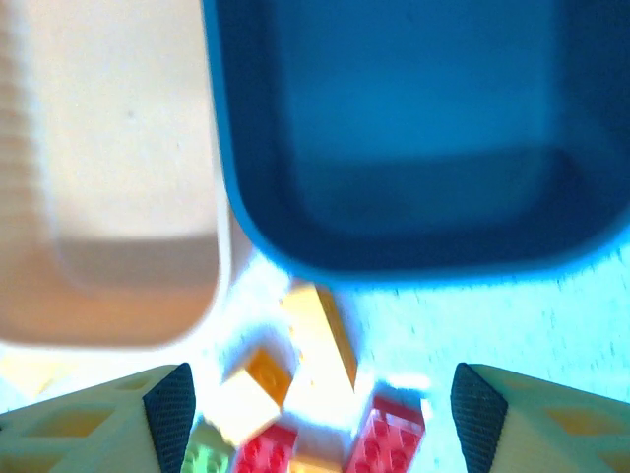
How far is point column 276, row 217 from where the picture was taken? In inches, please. 7.2 in
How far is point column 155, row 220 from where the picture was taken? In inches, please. 9.3 in
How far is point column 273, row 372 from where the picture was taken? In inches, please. 9.1 in
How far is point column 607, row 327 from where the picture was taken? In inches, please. 8.1 in
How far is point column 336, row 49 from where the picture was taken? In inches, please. 8.0 in
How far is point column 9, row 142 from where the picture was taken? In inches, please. 9.0 in
